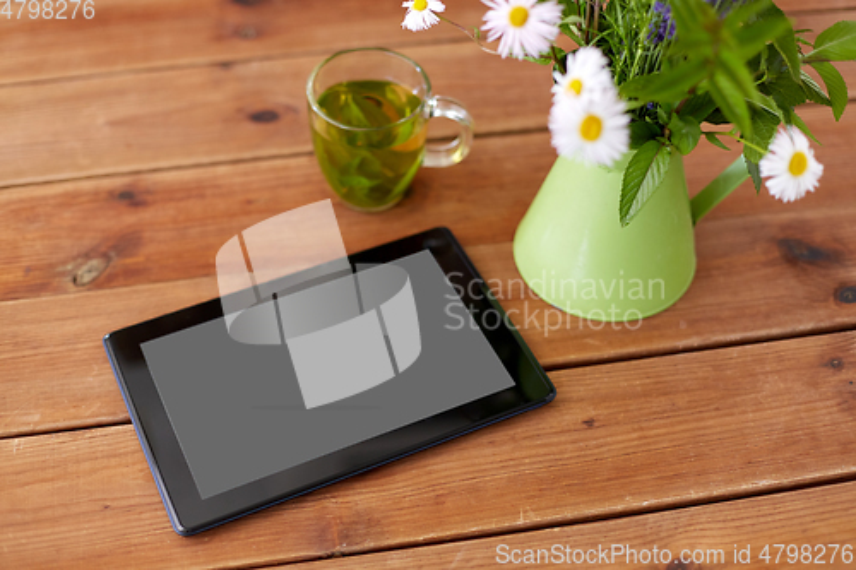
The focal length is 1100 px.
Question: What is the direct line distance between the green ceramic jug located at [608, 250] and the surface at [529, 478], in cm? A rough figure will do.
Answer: 14 cm

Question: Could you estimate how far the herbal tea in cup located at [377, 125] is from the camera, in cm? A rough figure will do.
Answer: 73 cm

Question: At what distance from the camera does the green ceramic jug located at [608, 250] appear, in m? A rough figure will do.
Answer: 0.67 m

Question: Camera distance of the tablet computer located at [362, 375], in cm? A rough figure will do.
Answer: 66 cm

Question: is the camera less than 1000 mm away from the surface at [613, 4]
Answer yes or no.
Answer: Yes

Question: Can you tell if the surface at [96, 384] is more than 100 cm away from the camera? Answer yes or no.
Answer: No

